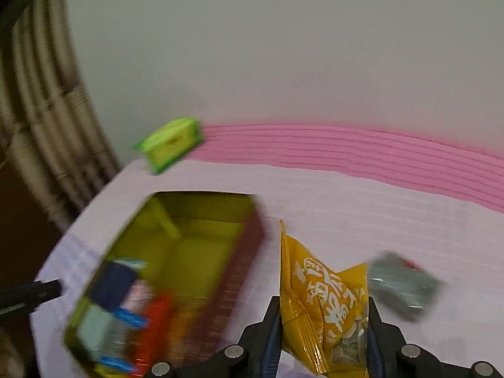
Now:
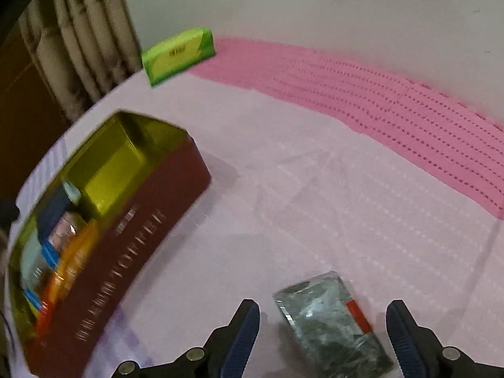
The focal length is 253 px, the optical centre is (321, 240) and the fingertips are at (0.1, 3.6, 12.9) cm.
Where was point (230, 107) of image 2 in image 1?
[250, 180]
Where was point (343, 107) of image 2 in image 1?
[337, 163]
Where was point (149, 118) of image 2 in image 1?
[201, 192]
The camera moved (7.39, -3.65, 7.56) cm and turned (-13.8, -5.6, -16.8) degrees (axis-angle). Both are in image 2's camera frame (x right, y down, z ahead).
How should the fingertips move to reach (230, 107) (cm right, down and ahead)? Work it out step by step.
Match in image 1: (250, 180)
Lens distortion: too large to triangulate
Estimated depth ≈ 24.3 cm
Right of the camera ≈ -10.3 cm
Down from the camera ≈ -15.1 cm
Offset = (right, down, depth) - fingertips = (-10.3, -15.1, 24.3) - (0.1, 3.6, 12.9) = (-10.4, -18.7, 11.4) cm
Would closing now pinch that exact spot? no
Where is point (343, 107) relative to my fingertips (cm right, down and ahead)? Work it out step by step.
Match in image 1: (337, 163)
Lens distortion: significant, but it mostly cancels in the depth
With the camera's turn undone = (337, 163) rotated by (13.8, 5.6, 16.8) degrees = (399, 102)
Shift in x = 399 - 343 = 56 px
Pixels from centre = 399 - 321 = 78 px
Depth = (focal length * move right - pixels from centre * move ahead) / shift = (253 * 7.39 - 78 * 7.56) / 56 = (1869.67 - 589.68) / 56 = 1279.99 / 56 = 22.9 cm
Right of the camera ≈ 2.2 cm
Down from the camera ≈ -13.4 cm
Offset = (right, down, depth) - fingertips = (2.2, -13.4, 22.9) - (0.1, 3.6, 12.9) = (2.1, -17.0, 10.0) cm
Would closing now pinch that exact spot? no
